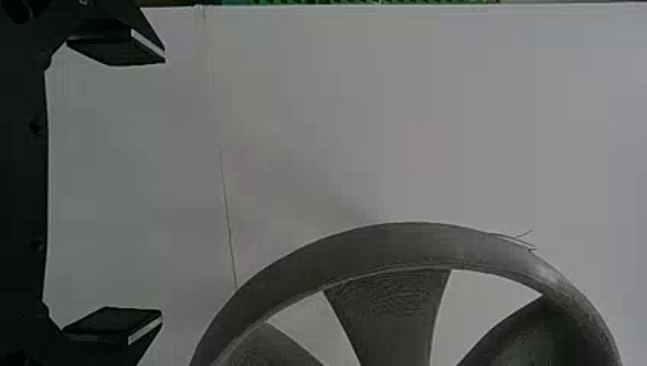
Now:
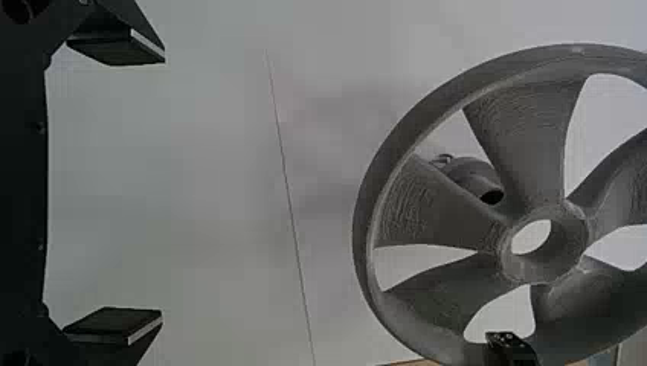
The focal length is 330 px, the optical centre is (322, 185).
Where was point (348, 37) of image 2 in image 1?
[293, 124]
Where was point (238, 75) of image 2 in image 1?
[190, 153]
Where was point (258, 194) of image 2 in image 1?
[203, 263]
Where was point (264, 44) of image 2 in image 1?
[216, 127]
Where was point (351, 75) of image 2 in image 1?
[296, 157]
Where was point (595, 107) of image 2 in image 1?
[509, 190]
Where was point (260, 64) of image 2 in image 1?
[211, 144]
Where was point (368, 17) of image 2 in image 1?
[311, 108]
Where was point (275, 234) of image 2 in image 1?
[219, 302]
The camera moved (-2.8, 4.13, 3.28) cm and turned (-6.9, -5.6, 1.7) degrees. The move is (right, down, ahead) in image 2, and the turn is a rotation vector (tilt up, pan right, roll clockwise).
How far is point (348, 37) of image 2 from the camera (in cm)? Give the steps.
Match in image 1: (293, 124)
Lens distortion: small
Without the rotation = (293, 124) rotated by (6.9, 5.6, -1.7) degrees = (323, 83)
Parallax in y = 83 − 37 = 46 px
Pixels from centre = 83 − 185 = -102 px
Depth = (focal length × move down − pixels from centre × move ahead) / parallax = (330 × 4.13 − (-102) × 3.28) / 46 = (1362.9 − (-334.56)) / 46 = 1697.46 / 46 = 36.9 cm
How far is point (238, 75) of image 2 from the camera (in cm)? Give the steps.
Match in image 1: (190, 153)
Lens distortion: small
Without the rotation = (190, 153) rotated by (6.9, 5.6, -1.7) degrees = (223, 117)
Parallax in y = 117 − 75 = 42 px
Pixels from centre = 117 − 185 = -68 px
Depth = (focal length × move down − pixels from centre × move ahead) / parallax = (330 × 4.13 − (-68) × 3.28) / 42 = (1362.9 − (-223.04)) / 42 = 1585.94 / 42 = 37.8 cm
